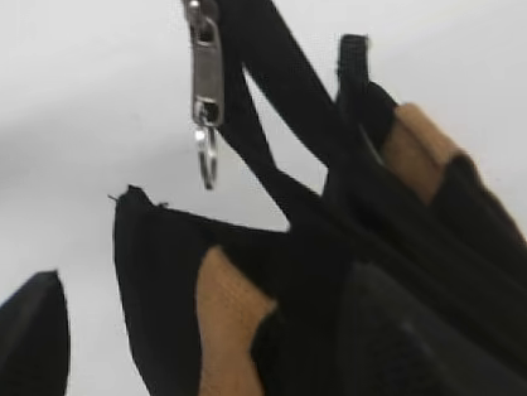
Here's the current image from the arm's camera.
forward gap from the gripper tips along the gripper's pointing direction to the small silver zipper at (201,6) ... 5.2 cm.
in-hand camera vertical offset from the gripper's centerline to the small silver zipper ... Up 5.2 cm.
